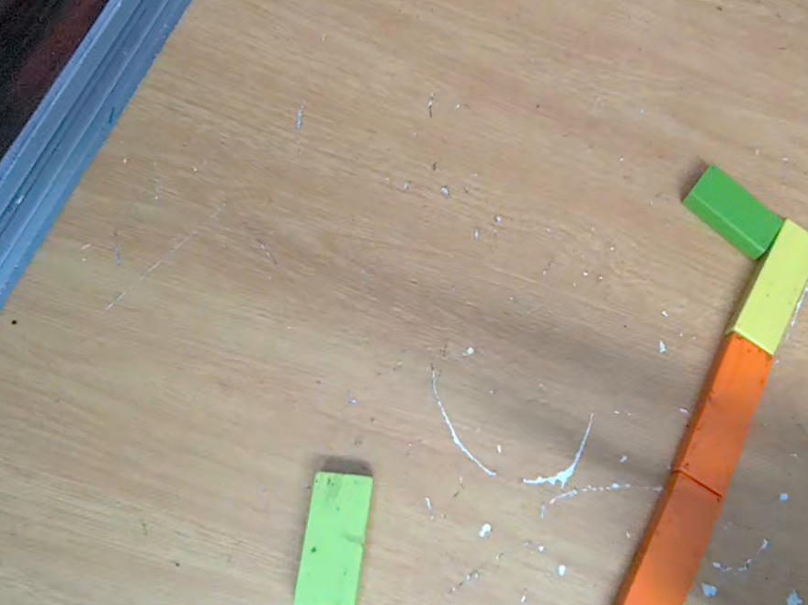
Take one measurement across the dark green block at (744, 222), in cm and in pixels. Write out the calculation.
True size ≈ 6.2 cm
Opposite edges: (696, 182), (772, 245)
Size in the image = √((772 - 696)² + (245 - 182)²) = 99 px
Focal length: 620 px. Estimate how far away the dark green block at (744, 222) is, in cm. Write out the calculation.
Distance from the camera = focal length · true size / size in the image = 620 · 6.2 / 99 = 38.8 cm
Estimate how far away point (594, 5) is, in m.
0.465
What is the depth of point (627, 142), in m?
0.429
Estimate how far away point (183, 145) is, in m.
0.380
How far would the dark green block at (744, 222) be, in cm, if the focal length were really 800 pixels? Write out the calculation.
Distance from the camera = focal length · true size / size in the image = 800 · 6.2 / 99 = 50.1 cm
